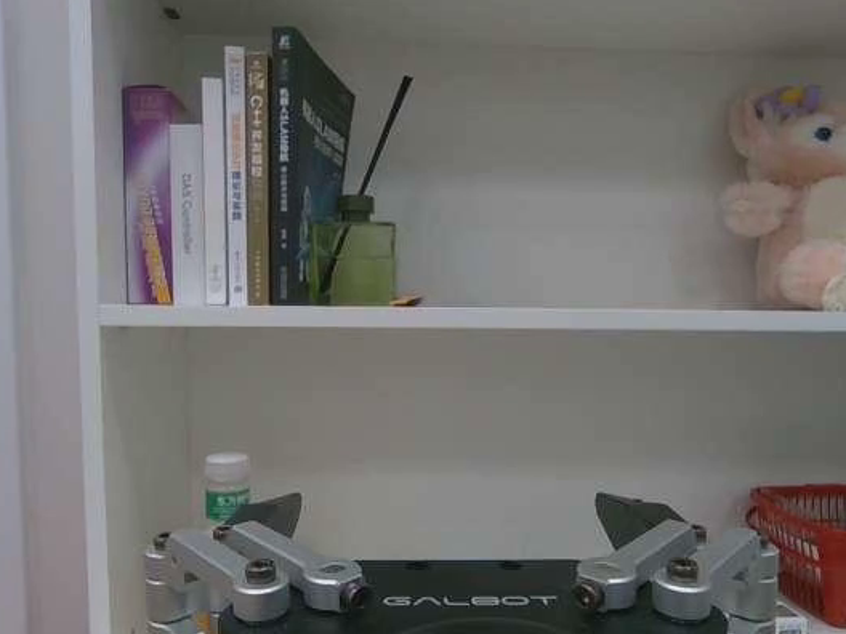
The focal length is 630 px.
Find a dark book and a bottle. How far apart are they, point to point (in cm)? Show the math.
Dark book: pixel (313, 104), depth ≈ 63.5 cm
Bottle: pixel (228, 471), depth ≈ 58.1 cm
Difference in the image plane ≈ 36.7 cm
Depth difference = 63.5 - 58.1 = 5.4 cm
Total distance = sqrt(difference in the image plane^2 + depth difference^2) = sqrt(36.7^2 + 5.4^2) = 37.1 cm
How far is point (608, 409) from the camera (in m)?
0.816
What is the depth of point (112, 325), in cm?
54.2
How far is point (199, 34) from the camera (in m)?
0.744
